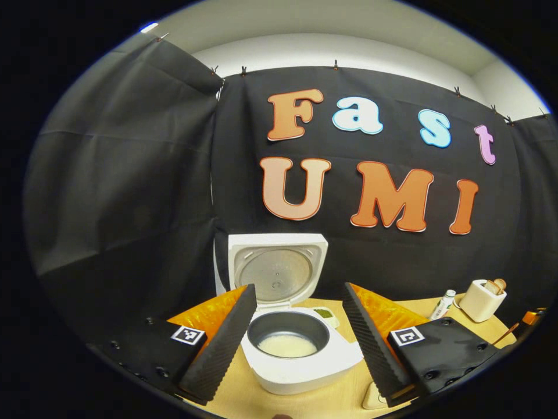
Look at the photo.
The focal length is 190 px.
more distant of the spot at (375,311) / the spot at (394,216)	spot at (394,216)
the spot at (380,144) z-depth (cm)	67.5
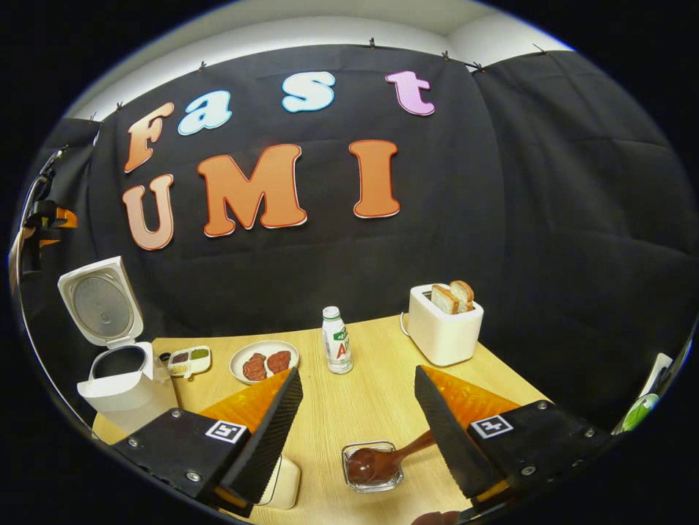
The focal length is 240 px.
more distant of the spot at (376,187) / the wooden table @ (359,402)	spot at (376,187)
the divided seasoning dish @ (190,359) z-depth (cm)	55.1
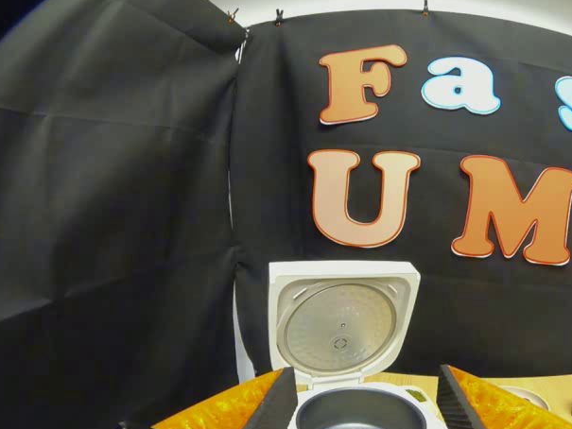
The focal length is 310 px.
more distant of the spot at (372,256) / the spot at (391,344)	spot at (372,256)
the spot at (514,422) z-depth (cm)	5.7
